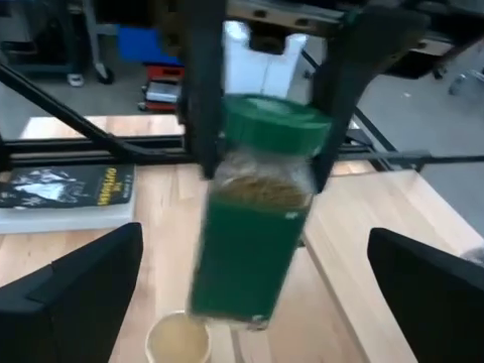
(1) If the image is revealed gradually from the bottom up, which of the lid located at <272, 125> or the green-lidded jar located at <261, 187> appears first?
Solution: The green-lidded jar.
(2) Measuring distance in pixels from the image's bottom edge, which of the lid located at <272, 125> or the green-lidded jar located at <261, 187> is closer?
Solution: The green-lidded jar.
